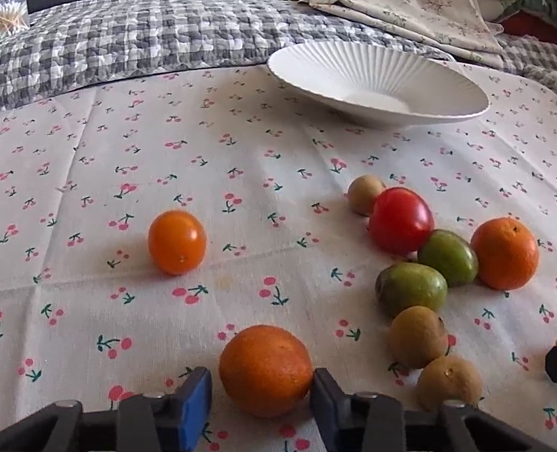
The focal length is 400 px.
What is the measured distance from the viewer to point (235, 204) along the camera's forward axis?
0.836 feet

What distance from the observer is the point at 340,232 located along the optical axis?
0.769ft

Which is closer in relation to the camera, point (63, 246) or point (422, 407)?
point (422, 407)

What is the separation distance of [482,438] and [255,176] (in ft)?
0.74

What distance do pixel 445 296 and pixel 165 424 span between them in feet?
0.48

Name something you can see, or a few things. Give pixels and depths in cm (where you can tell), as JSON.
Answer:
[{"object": "checked blanket", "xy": [116, 45], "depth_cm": 42.2}, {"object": "cherry-print cloth", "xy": [158, 147], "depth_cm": 31.0}, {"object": "orange cherry tomato", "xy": [176, 242], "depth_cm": 19.5}, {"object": "small orange mandarin", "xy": [265, 370], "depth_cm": 13.7}, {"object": "small clear jar", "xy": [8, 12]}]

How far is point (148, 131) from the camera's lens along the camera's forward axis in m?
0.33

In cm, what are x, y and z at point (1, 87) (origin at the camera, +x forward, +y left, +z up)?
(38.9, 33.4, 18.5)

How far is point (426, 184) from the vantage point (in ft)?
0.92

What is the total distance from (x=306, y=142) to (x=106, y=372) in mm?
226

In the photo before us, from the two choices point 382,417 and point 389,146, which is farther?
point 389,146

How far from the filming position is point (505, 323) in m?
0.18

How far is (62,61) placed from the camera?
16.02 inches

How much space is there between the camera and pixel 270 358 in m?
0.14

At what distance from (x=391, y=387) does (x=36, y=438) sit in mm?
140

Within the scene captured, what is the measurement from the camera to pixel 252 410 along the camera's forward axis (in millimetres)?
138

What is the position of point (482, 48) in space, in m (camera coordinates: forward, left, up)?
(0.512, -0.308, 0.280)

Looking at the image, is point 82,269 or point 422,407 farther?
point 82,269
